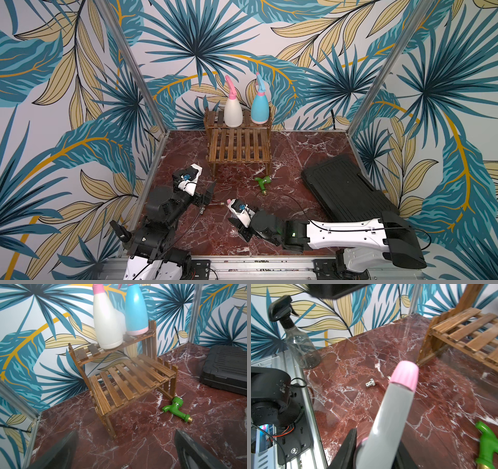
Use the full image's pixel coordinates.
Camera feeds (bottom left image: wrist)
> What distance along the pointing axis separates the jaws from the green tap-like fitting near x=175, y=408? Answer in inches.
9.8 in
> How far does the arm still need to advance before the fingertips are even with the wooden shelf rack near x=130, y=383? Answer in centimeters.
26.7 cm
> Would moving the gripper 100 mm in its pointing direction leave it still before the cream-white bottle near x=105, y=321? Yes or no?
yes
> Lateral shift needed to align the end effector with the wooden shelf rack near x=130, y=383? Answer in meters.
right 0.016 m
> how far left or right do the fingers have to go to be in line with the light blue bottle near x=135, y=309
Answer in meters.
right 0.032 m
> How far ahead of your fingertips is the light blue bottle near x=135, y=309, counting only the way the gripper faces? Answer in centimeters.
32.5 cm
